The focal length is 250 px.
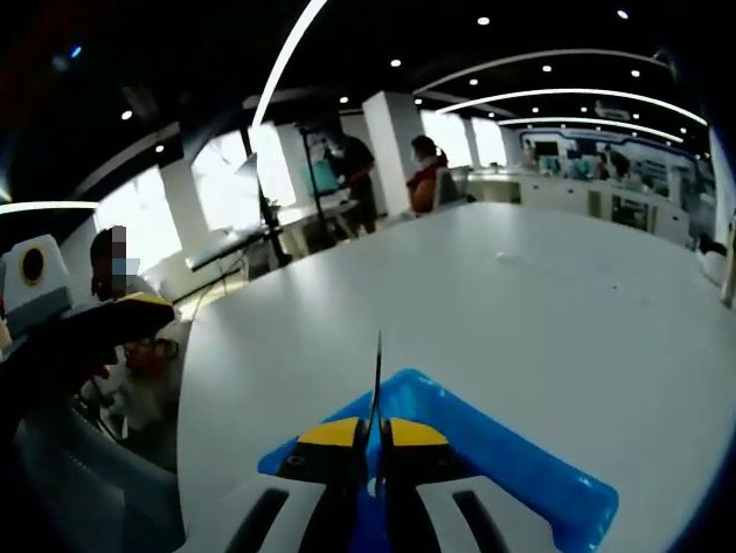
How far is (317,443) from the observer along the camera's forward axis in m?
0.070

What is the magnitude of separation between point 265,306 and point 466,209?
0.806 metres

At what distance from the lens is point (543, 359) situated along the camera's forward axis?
0.185 meters

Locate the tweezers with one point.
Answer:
[376, 371]

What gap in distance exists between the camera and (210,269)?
11.565ft

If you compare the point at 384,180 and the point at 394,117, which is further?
the point at 384,180

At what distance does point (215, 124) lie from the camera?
57.5cm

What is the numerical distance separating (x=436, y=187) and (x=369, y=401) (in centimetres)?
160.8

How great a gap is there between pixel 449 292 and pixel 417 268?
0.115 m

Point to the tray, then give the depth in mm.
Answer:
[509, 464], 90 mm

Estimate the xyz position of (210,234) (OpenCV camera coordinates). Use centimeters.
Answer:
(-253.3, -72.9, 339.5)

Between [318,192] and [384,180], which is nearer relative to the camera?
[318,192]

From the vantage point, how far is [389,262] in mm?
514

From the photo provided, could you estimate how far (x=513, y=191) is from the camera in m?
2.479

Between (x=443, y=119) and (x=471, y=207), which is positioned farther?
(x=443, y=119)

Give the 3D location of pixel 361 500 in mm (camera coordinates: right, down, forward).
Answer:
(-5, 143, 110)

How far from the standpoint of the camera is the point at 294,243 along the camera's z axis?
2.616 metres

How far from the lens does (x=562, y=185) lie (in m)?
1.614

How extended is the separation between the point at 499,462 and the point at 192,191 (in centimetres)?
441.8
